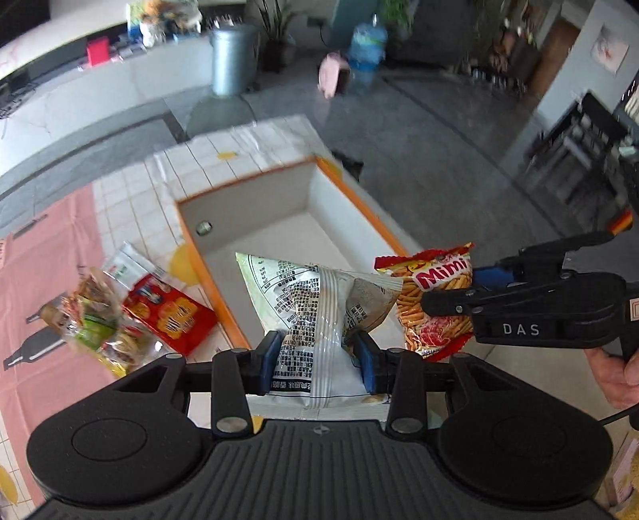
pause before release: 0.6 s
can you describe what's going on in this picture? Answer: a black gripper holds a snack packet over an open box on a table, with more snack packets to the left and another gripper holding a red packet on the right.
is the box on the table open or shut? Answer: open
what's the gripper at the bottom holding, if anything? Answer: it's holding a pale snack packet with its back label showing.
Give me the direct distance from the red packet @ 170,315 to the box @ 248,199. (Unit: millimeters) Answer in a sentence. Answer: My estimate is 174 mm.
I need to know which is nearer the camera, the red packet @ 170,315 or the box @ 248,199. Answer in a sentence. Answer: That would be the red packet.
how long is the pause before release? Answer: the pause before release is 0.6 s.
